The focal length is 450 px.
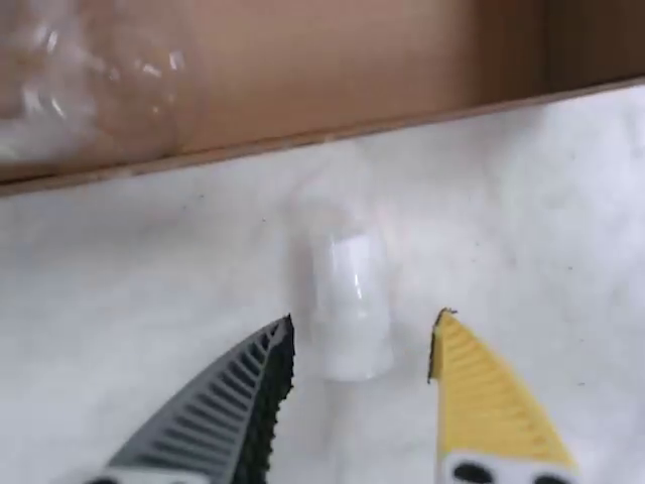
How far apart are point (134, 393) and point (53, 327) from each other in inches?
1.39

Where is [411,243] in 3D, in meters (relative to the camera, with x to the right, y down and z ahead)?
(0.033, 0.000, 0.169)

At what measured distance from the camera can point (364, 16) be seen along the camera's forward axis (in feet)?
0.501

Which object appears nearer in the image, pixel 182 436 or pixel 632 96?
pixel 182 436

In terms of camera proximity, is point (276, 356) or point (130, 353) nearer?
point (276, 356)

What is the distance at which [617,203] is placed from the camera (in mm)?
181

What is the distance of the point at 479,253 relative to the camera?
174 mm

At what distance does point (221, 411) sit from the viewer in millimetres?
93

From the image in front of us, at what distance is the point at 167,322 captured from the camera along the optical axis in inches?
6.26

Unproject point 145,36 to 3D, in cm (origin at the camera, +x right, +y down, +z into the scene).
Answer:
(-5.5, -6.4, 14.1)

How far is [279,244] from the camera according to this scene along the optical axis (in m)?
0.161

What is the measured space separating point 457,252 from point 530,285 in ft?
0.114

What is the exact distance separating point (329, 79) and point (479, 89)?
5.4cm

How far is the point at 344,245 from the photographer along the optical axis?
163 mm

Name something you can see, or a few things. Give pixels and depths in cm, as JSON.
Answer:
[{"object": "cardboard box", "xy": [302, 71], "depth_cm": 15.2}]

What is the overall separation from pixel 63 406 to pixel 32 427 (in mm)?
13

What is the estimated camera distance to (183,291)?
0.519 ft

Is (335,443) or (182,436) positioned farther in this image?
(335,443)
